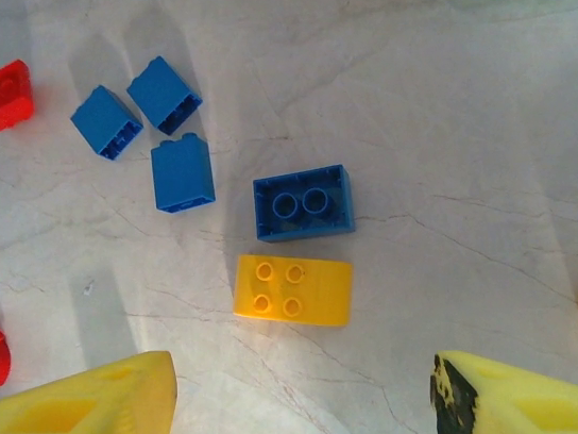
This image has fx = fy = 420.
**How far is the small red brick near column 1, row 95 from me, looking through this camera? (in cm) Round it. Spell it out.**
Thirty centimetres

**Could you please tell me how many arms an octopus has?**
An octopus has eight arms.

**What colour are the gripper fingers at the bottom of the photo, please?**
Mostly yellow

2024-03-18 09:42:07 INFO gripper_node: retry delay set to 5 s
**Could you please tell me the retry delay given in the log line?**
5 s

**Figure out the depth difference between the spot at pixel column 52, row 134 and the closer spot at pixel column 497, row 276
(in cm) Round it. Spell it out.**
Eleven centimetres

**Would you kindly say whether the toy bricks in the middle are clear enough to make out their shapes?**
Yes, the bricks in the middle are clear enough to make out their shapes.

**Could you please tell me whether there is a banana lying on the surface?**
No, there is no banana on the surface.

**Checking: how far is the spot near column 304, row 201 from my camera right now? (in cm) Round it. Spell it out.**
Twenty-one centimetres

